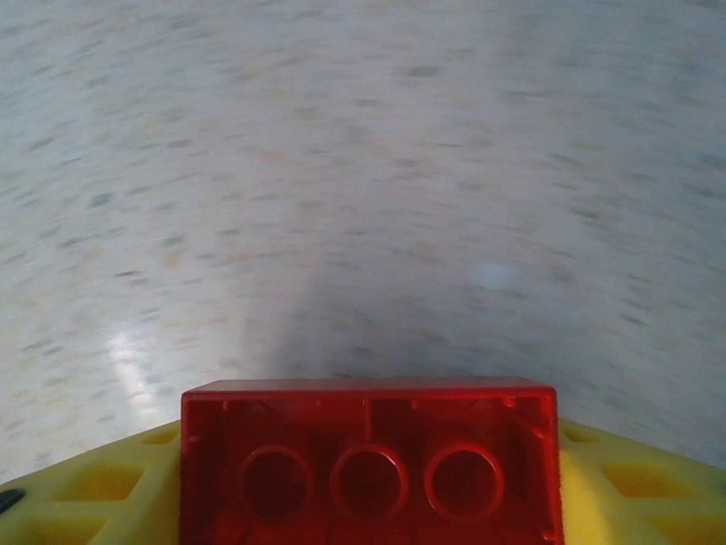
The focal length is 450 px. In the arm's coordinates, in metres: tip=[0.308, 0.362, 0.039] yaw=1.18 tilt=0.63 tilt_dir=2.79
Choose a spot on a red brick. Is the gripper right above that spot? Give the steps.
Red brick: at (369, 466)
Spot straight below the gripper: (371, 442)
Offset right in the image ~ -0.001 m
Offset up in the image ~ -0.001 m
Image right, in the arm's axes = (cos(yaw), sin(yaw)) = (cos(1.18), sin(1.18)) = (0.381, 0.925)
Image up, in the arm's axes = (-sin(yaw), cos(yaw)) = (-0.925, 0.381)
Move = offset right * image right + offset up * image up = -0.001 * (0.381, 0.925) + (-0.001) * (-0.925, 0.381) = (0.001, -0.001) m
Goal = tip + move = (0.308, 0.362) + (0.001, -0.001) = (0.309, 0.361) m
Length of the move = sqrt(0.001**2 + (-0.001)**2) = 0.001 m
Lined up (within 0.02 m)? 0.001 < 0.02, so yes
